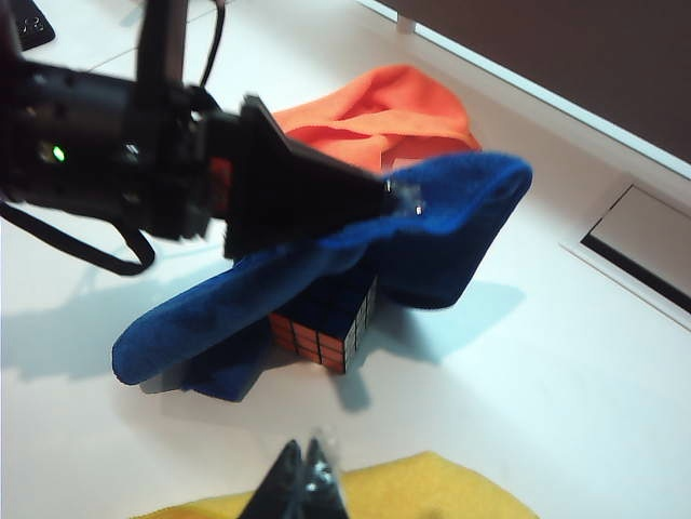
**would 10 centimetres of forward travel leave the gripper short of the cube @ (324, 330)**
Yes.

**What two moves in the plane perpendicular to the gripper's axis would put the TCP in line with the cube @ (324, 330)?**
Left: 1.2 centimetres, down: 12.2 centimetres.

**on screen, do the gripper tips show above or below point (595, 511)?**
Above.

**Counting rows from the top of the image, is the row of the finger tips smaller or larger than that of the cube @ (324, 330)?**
Larger.

